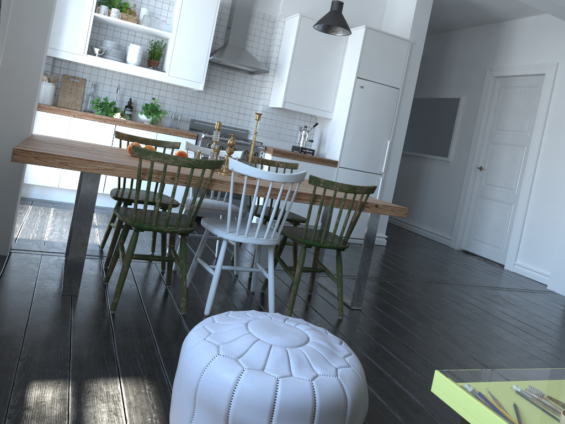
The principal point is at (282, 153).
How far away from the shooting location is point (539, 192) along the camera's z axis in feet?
18.2

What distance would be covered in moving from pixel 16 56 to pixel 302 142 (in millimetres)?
3298

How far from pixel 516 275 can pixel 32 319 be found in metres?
5.04

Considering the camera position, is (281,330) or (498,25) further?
(498,25)

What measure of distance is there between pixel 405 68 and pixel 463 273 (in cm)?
230

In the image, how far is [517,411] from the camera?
717 centimetres

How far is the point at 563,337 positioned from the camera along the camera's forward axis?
3.46 meters

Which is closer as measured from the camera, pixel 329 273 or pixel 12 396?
pixel 12 396

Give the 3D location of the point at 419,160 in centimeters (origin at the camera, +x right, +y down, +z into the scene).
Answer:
(212, 10, 751)

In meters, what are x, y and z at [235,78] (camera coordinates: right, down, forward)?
(-0.55, -0.87, 5.61)

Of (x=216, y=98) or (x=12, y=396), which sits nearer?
(x=12, y=396)

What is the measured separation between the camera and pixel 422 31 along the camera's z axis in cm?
563

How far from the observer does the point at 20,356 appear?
182cm

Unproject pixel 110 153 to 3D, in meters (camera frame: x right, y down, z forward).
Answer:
(-1.02, 0.00, 2.87)

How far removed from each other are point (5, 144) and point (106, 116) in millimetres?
1908

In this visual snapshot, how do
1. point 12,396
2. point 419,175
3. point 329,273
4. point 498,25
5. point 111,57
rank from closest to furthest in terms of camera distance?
point 12,396, point 329,273, point 111,57, point 498,25, point 419,175

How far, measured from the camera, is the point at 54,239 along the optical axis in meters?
3.37

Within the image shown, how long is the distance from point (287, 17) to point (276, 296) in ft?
11.4

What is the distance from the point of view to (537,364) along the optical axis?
2.81 metres

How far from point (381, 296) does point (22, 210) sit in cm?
297

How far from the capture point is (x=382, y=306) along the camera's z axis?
3.33m

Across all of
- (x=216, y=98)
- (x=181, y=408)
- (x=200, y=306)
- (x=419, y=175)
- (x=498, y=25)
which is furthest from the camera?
(x=419, y=175)

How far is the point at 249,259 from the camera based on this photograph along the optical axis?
3887 mm
